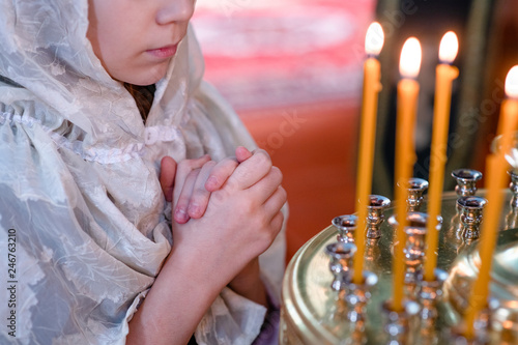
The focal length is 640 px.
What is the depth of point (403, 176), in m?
0.49
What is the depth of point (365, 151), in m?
0.49
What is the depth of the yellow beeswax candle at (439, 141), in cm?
49.3
